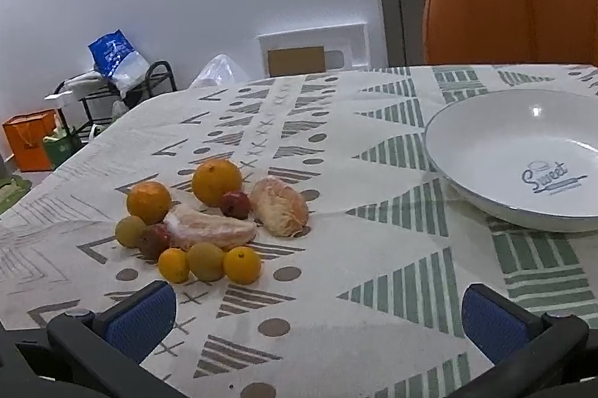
For a 2 centimeters opening, is the small orange at column 218, row 176 narrow enough? True or false?
Answer:
false
I want to know how far the white bowl is from the camera. Answer in centimetres.
Answer:
35.1 centimeters
